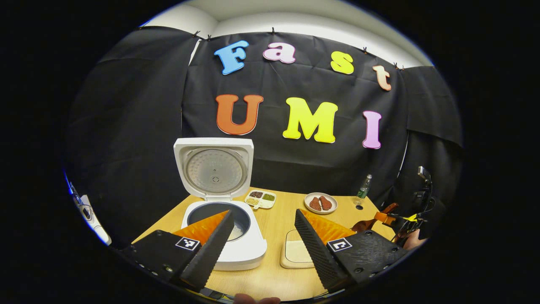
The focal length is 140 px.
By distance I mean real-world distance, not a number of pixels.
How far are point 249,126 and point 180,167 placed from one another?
0.549 m

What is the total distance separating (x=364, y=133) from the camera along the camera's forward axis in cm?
71.2

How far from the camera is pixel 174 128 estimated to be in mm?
727

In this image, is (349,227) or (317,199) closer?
(349,227)

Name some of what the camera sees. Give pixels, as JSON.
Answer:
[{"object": "open rice cooker", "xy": [230, 240]}]

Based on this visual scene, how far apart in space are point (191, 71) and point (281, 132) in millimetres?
845

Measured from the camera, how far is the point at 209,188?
41.9 cm

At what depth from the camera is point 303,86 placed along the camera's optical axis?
2.396 ft

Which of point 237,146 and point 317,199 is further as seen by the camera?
point 317,199

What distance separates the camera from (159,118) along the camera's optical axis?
599 millimetres

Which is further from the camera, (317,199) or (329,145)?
(329,145)

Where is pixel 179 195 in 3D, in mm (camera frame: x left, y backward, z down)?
(671, -801, 355)

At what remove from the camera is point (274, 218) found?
535 mm

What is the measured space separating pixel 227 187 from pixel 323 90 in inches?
32.29

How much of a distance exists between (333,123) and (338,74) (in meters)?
0.408

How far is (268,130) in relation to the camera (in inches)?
32.00

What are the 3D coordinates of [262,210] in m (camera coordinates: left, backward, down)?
(0.030, -0.592, 0.304)

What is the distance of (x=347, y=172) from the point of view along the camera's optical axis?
80.0 centimetres
